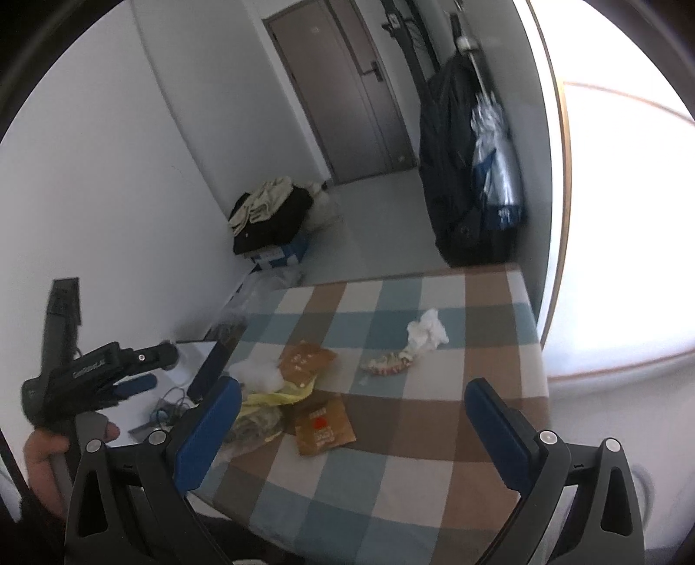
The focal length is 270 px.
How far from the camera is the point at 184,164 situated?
40.59 inches

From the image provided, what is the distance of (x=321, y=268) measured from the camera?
139.0 centimetres

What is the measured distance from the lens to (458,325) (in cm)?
30.6

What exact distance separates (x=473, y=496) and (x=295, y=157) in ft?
7.94

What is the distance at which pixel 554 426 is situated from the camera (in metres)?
0.46

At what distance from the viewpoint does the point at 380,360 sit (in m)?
0.31

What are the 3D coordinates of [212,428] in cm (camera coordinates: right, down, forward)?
(-5.1, 4.5, 7.8)

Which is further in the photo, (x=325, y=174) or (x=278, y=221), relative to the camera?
(x=325, y=174)

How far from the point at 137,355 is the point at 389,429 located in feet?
0.78

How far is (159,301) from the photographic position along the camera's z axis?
0.94 metres

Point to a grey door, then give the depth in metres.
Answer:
[343,87], 1.816 metres

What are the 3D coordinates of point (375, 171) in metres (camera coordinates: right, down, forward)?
(0.197, -1.258, 2.381)

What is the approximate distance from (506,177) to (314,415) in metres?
0.42

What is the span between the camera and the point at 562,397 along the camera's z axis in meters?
0.49

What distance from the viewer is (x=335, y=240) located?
5.184 feet

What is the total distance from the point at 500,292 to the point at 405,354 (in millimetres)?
155

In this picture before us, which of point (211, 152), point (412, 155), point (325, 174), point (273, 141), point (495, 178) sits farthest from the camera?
point (325, 174)

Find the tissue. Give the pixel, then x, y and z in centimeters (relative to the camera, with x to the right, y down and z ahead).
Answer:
[426, 332], at (8.1, 3.6, 29.4)

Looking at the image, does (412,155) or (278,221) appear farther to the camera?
(412,155)

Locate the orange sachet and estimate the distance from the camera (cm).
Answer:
(324, 426), 26.4 cm
